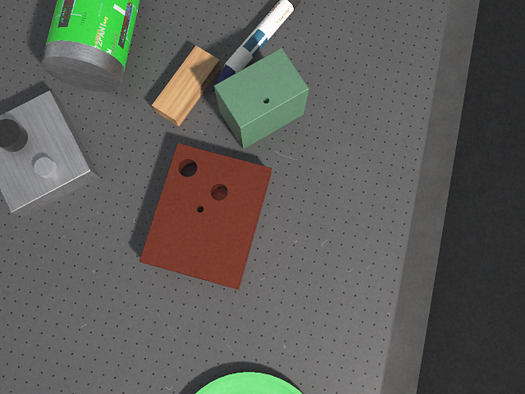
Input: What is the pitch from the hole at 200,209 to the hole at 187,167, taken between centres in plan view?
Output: 0.039 metres
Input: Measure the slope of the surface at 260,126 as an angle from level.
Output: 90 degrees
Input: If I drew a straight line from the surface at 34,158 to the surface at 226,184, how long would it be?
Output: 0.174 metres
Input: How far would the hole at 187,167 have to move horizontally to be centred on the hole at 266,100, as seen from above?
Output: 0.085 metres
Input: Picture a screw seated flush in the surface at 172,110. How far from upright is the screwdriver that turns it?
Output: 0 degrees
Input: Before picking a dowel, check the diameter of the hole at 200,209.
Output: 0.006 metres
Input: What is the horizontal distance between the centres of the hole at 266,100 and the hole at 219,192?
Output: 0.082 metres
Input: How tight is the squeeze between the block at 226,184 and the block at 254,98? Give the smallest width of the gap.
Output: 0.016 metres
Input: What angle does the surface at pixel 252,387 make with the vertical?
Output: 71 degrees
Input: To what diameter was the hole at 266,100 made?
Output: 0.005 metres
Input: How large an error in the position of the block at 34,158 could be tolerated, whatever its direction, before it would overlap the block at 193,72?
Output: 0.075 metres
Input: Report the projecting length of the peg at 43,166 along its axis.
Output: 0.008 metres
